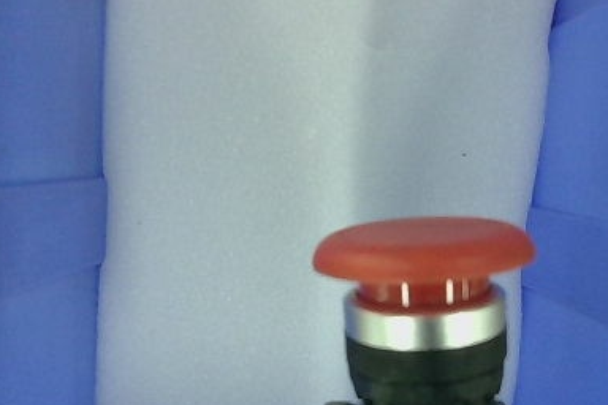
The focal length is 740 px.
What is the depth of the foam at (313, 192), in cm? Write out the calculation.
True span: about 16.0 cm
Opposite edges: (110, 187), (527, 199)
Span in the image = sqrt((527 - 110)^2 + (199 - 187)^2) = 417 px
Distance = focal length * true span / span in the image = 740 * 16.0 / 417 = 28.4 cm
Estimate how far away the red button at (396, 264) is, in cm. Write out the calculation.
True span: about 4.1 cm
Opposite edges: (317, 269), (534, 256)
Span in the image = sqrt((534 - 317)^2 + (269 - 256)^2) = 217 px
Distance = focal length * true span / span in the image = 740 * 4.1 / 217 = 14.0 cm
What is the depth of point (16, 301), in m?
0.208
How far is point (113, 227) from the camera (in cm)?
27.9
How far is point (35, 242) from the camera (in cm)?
21.9
